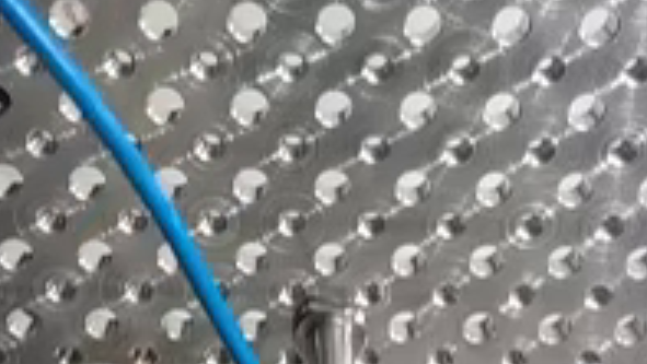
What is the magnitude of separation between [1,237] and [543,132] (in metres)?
0.135

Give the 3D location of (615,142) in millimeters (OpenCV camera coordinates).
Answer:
(71, -9, 240)

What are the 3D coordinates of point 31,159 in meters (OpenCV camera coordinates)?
(-0.070, -0.005, 0.238)

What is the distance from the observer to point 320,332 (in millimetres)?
251

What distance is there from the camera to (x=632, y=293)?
0.835 feet

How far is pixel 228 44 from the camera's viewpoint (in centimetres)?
22.8

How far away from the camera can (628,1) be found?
0.741 ft

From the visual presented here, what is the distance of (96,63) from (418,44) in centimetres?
7.4

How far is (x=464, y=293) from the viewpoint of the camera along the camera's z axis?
0.254m

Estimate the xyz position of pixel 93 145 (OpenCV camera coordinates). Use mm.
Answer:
(-55, -8, 237)

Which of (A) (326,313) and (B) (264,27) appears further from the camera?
(A) (326,313)

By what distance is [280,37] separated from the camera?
0.748ft

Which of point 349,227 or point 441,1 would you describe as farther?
point 349,227

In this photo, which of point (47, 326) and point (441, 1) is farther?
point (47, 326)

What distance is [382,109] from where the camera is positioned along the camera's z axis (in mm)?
235

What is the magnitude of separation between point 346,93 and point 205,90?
3.3cm

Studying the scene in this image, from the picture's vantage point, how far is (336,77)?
232 mm

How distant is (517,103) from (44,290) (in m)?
0.127

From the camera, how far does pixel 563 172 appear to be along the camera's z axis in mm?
242

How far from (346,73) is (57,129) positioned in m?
0.069

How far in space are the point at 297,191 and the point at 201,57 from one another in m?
0.039
